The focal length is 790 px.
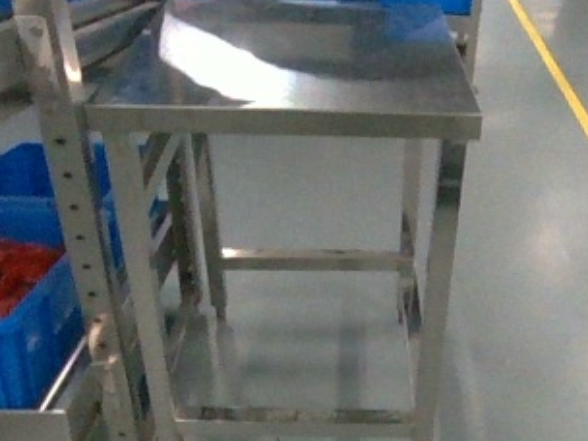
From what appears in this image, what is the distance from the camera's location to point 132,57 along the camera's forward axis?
1319 mm

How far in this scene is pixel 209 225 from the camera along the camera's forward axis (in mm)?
1876

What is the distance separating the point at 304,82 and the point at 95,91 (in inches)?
11.64

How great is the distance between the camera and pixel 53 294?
1.278 meters

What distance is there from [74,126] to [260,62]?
33.5 centimetres

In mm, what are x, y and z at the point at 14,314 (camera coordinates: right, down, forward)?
(-392, 136, 1154)

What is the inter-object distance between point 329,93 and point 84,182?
1.197 feet

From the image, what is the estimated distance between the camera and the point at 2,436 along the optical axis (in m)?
1.205

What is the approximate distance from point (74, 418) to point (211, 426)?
0.278 meters

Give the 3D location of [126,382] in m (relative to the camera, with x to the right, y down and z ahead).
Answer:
(-0.276, 0.270, 1.318)

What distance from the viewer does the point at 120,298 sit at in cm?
130.1

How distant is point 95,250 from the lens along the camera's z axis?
3.911 feet

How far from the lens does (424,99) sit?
1145mm

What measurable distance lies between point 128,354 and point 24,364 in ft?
0.616

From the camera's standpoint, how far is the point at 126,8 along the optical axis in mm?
1540

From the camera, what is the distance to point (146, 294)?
4.172ft

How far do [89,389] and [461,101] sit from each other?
73.9cm

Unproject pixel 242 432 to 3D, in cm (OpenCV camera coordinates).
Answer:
(-9.4, 38.7, 141.5)
